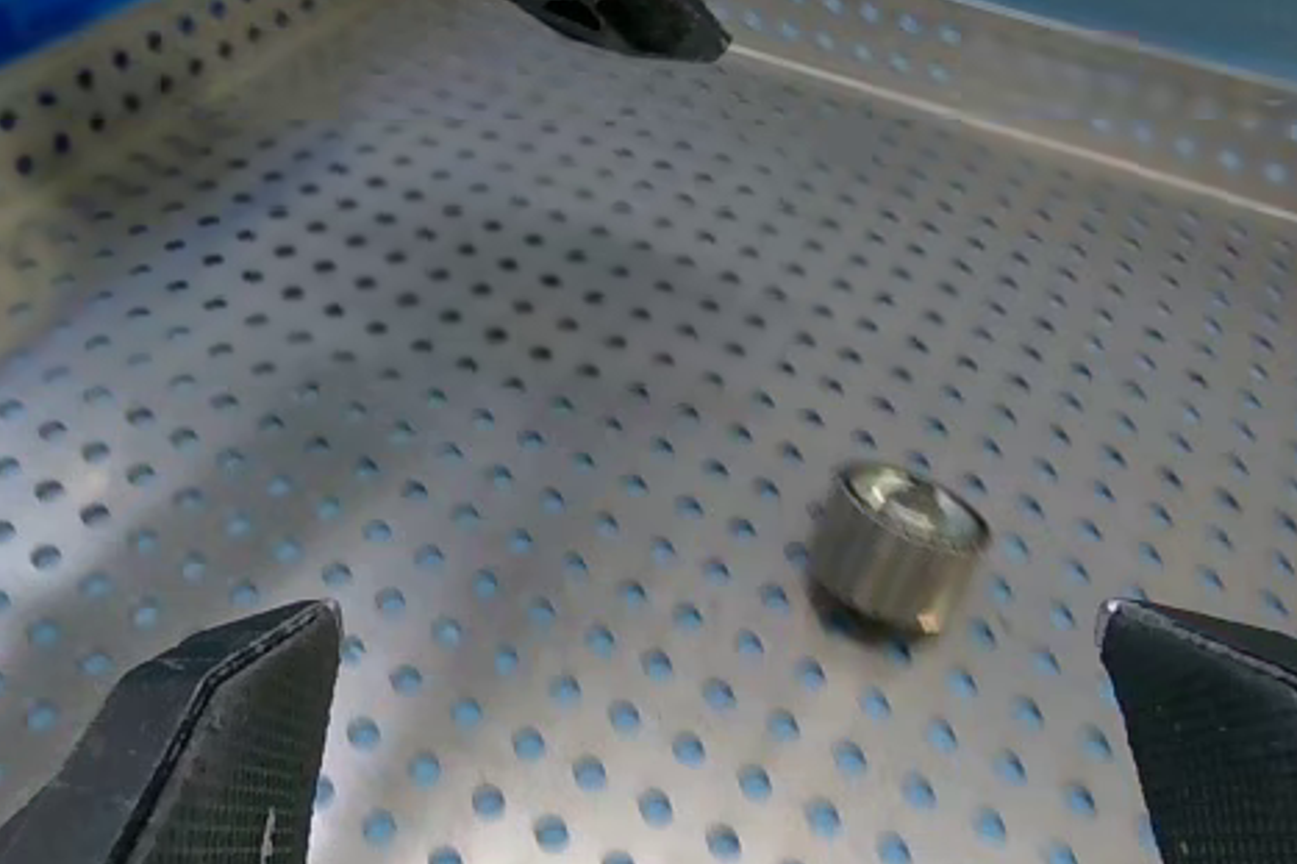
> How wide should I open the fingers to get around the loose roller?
0.039m
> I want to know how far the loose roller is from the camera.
0.242m
